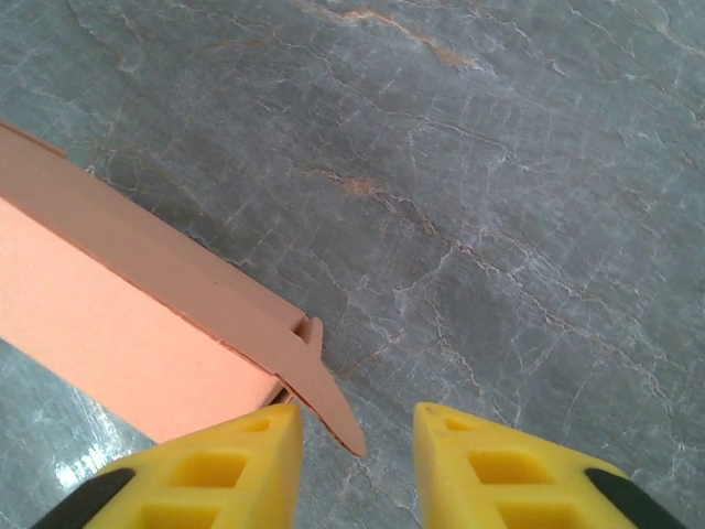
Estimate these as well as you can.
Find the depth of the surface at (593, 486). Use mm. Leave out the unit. 59
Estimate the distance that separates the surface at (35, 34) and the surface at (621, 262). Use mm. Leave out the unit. 368
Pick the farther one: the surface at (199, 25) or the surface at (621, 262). surface at (199, 25)
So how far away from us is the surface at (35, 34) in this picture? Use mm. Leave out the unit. 262
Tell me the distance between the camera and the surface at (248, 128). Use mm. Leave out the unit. 248
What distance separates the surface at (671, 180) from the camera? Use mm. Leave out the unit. 240
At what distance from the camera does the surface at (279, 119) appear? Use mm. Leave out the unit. 249
